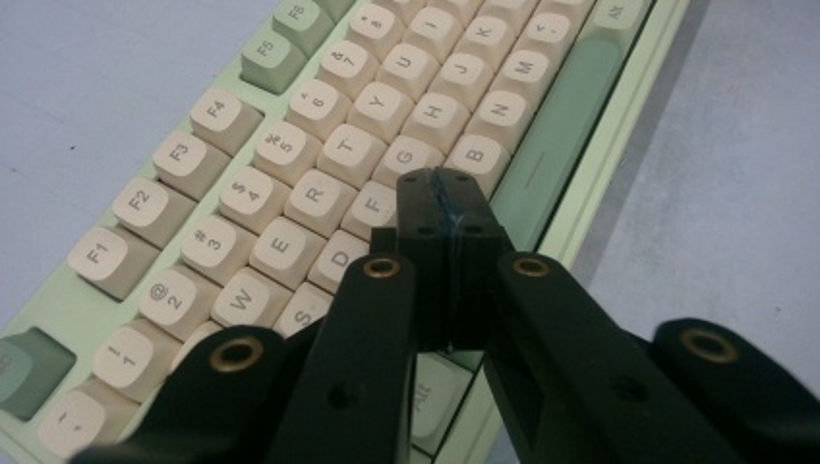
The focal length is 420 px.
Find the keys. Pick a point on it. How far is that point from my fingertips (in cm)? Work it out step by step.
Where the fingertips would meet: pixel (429, 214), depth ~ 10.8 cm
Keys: pixel (291, 145), depth ~ 13.3 cm
Ahead = object depth - fingertip depth = 13.3 - 10.8 = 2.5 cm
Right of the fingertips ~ -4.3 cm
Down from the fingertips ~ -2.3 cm
Total distance = sqrt(ahead**2 + right**2 + down**2) = sqrt(2.5**2 + (-4.3)**2 + (-2.3)**2) = 5.5 cm
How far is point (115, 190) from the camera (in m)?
0.181
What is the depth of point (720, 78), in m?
0.160
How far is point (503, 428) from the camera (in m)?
0.114
